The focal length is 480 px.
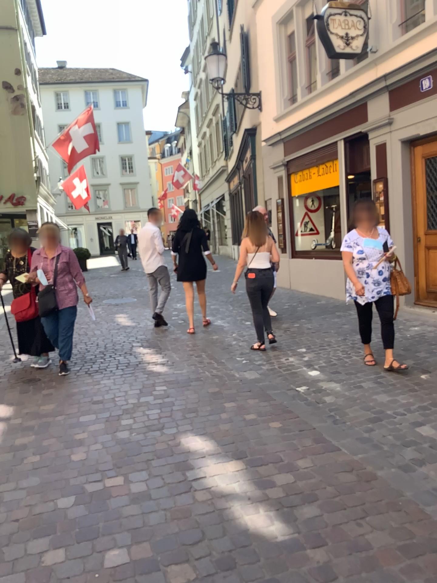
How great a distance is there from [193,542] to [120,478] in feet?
2.39

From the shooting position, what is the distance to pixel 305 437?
3.14 m

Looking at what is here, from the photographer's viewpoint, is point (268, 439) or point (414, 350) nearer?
point (268, 439)

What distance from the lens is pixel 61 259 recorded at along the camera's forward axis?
4918 mm

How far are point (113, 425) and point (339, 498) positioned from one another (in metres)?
1.70

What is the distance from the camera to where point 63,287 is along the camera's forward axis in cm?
487

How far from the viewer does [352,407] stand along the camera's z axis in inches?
141

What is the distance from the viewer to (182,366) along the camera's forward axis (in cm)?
486

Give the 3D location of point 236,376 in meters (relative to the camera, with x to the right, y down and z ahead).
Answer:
(0.16, 0.81, 4.53)

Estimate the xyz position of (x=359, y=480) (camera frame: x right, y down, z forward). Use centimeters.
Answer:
(75, 102, 258)

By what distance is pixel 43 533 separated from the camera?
2248 millimetres

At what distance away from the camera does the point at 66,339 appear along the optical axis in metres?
4.88

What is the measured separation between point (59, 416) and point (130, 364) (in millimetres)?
1364

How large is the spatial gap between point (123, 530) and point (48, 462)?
0.95 meters

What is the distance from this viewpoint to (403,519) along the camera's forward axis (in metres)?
2.22

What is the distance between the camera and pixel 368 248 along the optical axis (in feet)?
14.2

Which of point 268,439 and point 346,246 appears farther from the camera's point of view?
point 346,246

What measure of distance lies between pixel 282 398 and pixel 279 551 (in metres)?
1.88

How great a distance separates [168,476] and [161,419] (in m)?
0.85

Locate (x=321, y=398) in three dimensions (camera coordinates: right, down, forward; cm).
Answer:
(81, 86, 383)
